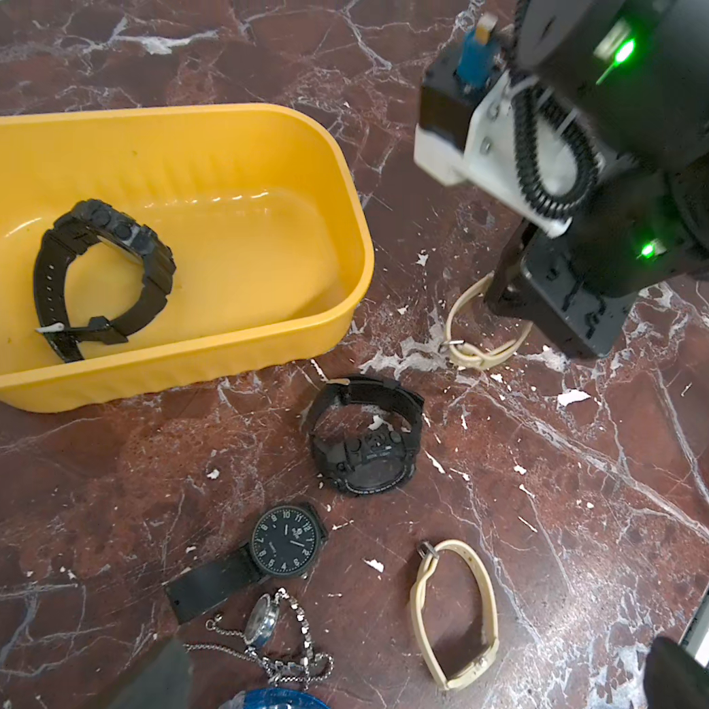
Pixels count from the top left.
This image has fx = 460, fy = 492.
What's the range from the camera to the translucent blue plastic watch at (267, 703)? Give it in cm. 22.4
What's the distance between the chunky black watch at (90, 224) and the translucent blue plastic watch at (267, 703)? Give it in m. 0.270
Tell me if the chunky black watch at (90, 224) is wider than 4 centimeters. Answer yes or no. Yes.
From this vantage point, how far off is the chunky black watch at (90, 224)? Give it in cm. 27.0
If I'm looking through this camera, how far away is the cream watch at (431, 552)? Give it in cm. 27.6
